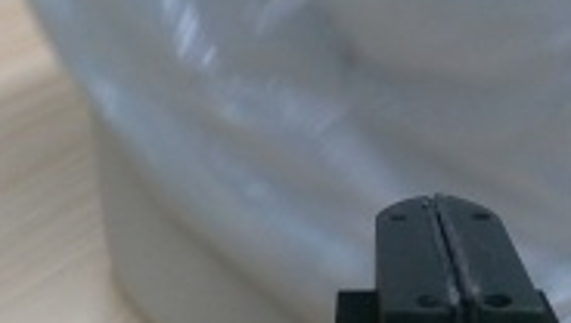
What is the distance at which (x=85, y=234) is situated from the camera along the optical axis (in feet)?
1.090

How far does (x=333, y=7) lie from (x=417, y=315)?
0.079 m

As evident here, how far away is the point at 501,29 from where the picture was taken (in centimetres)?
12.3

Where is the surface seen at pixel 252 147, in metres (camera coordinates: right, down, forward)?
(-0.007, -0.003, 0.170)

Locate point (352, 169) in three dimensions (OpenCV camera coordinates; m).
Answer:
(0.016, 0.002, 0.161)

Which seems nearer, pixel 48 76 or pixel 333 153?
pixel 333 153

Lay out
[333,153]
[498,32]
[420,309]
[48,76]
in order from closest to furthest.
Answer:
[420,309] < [498,32] < [333,153] < [48,76]

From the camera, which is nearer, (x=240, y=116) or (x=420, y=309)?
(x=420, y=309)

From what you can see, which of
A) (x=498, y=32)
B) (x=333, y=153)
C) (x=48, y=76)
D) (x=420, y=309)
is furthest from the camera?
(x=48, y=76)

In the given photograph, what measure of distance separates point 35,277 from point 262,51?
0.202m

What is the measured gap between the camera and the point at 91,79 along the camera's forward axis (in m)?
0.188

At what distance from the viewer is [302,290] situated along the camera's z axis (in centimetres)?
18.8

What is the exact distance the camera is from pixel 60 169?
363 mm

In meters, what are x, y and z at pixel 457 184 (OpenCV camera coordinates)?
(0.040, 0.005, 0.151)

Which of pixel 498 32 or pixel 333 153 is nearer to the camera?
pixel 498 32

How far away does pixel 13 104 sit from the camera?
1.302 ft

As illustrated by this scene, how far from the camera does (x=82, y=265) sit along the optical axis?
1.042 feet

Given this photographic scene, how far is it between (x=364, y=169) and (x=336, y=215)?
1.7cm

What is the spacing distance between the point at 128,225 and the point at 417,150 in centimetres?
14.6

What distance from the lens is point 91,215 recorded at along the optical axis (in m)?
0.341

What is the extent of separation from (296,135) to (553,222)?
6.4 centimetres

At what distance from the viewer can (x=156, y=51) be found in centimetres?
16.8

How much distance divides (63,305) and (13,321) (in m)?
0.020
